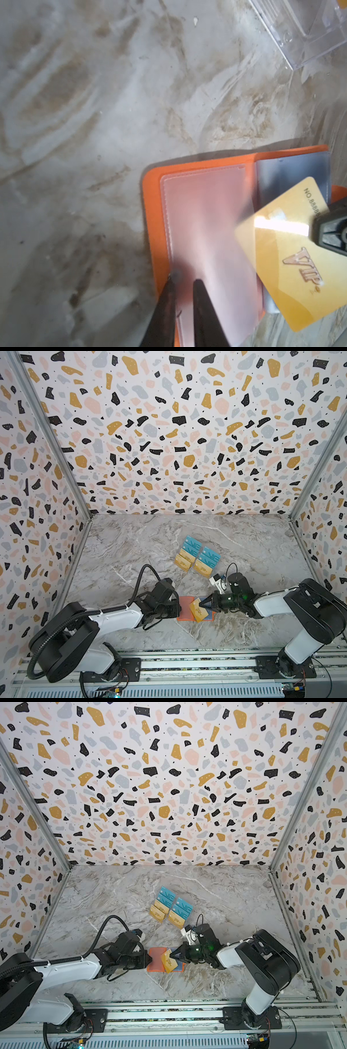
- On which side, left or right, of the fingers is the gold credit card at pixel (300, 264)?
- right
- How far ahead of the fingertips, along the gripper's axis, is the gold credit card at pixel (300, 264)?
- 23 mm
